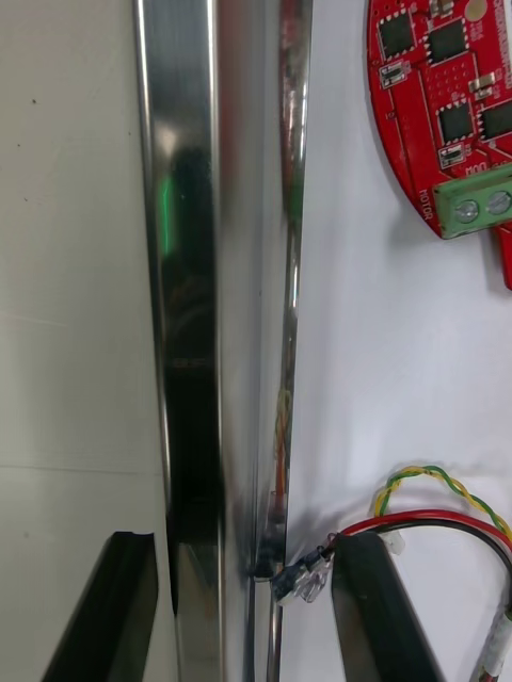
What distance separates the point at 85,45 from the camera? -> 8.0 cm, roughly.
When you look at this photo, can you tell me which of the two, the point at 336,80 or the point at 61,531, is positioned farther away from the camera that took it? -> The point at 61,531 is the farther one.
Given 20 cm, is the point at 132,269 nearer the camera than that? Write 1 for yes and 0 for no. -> 1
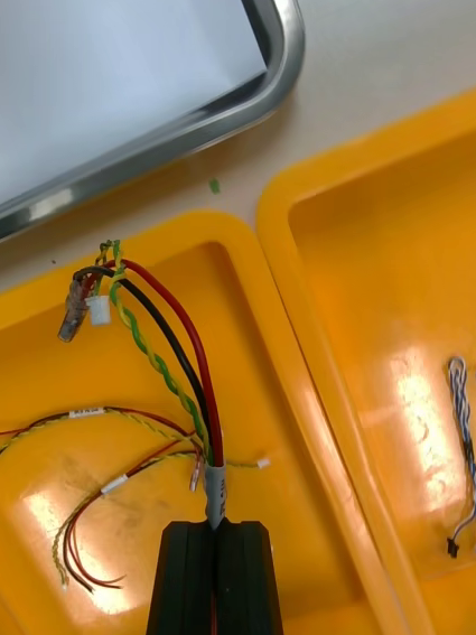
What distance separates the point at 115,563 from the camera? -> 33.0 cm, roughly.
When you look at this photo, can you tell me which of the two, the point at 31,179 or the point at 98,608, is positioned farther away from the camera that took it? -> The point at 98,608 is the farther one.
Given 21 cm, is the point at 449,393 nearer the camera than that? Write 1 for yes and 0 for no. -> 0
